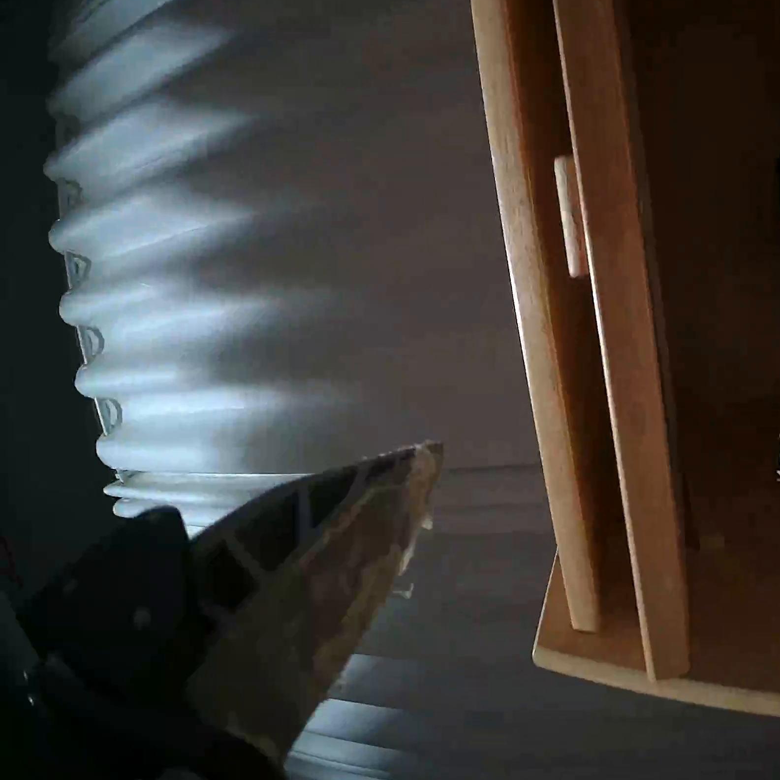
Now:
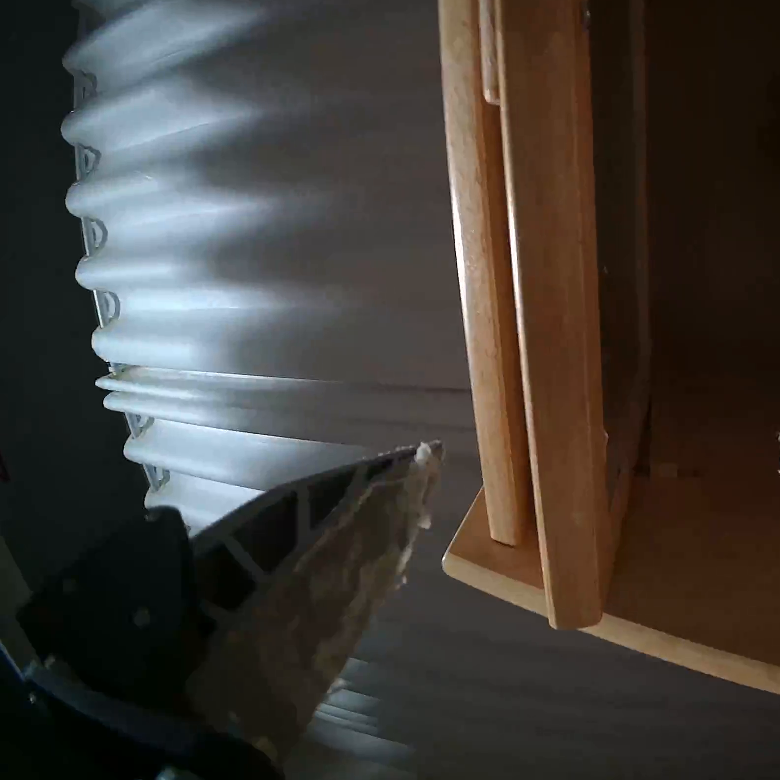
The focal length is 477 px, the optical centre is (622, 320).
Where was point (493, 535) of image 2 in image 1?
[575, 625]
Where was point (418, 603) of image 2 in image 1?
[447, 691]
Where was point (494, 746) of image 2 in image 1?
out of view
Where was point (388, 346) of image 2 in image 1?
[398, 433]
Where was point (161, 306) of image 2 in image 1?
[165, 411]
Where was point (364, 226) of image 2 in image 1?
[366, 317]
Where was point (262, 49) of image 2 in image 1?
[250, 154]
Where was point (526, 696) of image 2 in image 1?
[570, 771]
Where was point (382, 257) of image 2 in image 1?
[386, 346]
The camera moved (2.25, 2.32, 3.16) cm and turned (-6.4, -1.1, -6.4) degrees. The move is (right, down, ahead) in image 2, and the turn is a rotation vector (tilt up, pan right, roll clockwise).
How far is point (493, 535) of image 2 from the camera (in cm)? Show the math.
In image 1: (575, 625)
Lens distortion: too large to triangulate
Estimated depth ≈ 19.6 cm
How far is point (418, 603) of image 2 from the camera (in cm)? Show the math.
In image 1: (447, 691)
Lens distortion: too large to triangulate
Estimated depth ≈ 123.8 cm
